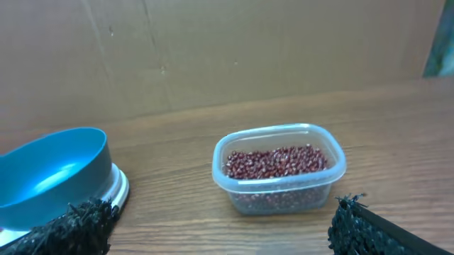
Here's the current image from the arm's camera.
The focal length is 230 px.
1. By how much should the gripper move forward to bring its tips level with the blue bowl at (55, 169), in centimeters?
23.4
2. Quick one: lateral offset from the jaws to the blue bowl, in centimeters? Positive means left.
27.7
